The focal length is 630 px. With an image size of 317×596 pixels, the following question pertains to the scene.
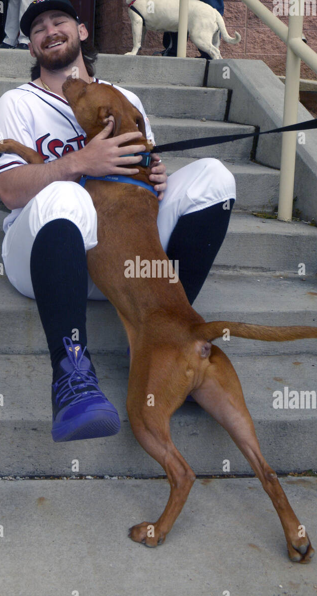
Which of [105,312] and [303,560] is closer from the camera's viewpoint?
[303,560]

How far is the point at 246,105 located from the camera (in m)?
4.22

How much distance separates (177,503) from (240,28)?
6.09 metres

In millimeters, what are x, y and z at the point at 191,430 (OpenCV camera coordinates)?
(125, 496, 2361)

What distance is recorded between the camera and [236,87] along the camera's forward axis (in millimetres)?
4378

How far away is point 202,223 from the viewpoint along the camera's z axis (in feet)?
7.83

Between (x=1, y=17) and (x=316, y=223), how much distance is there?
6473 millimetres

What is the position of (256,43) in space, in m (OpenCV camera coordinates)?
(1.08, -2.80, 6.90)

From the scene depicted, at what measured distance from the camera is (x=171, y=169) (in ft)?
12.2

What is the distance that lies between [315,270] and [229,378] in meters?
1.53

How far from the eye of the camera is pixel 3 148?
2417 millimetres

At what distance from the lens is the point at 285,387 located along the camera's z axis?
102 inches

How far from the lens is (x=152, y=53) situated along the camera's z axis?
668cm

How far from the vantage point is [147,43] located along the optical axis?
6.69 m

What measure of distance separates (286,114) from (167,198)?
1415mm

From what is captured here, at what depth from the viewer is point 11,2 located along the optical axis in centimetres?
617

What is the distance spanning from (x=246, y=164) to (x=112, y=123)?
1839mm

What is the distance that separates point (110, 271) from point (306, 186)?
1.78 meters

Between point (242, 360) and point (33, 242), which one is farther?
point (242, 360)

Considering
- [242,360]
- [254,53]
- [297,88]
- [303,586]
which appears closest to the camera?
[303,586]

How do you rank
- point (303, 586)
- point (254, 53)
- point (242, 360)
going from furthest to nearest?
point (254, 53) > point (242, 360) > point (303, 586)

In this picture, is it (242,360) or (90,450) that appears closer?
(90,450)

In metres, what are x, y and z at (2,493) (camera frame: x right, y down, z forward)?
(-0.53, 0.66, 2.13)
